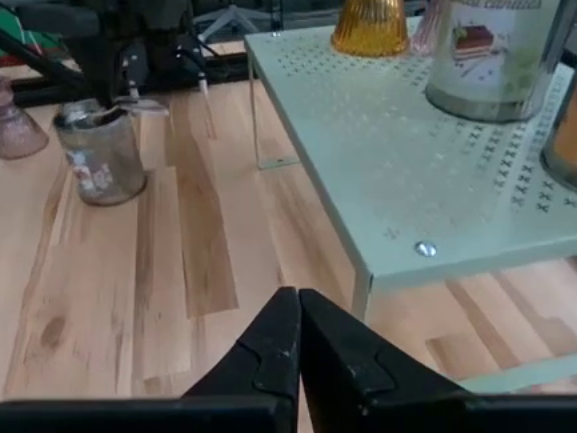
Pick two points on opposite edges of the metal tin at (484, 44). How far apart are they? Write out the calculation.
Actual size ≈ 7.0 cm
Opposite edges: (439, 35), (558, 61)
Size in the image = √((558 − 439)² + (61 − 35)²) = 122 px
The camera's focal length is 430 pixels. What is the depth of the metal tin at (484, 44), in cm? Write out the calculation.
Depth = focal length × actual size / size in the image = 430 × 7.0 / 122 = 24.7 cm
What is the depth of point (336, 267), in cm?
39.1
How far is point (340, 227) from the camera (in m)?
0.213
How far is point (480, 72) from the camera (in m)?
0.258
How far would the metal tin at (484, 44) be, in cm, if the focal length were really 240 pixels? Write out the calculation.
Depth = focal length × actual size / size in the image = 240 × 7.0 / 122 = 13.8 cm
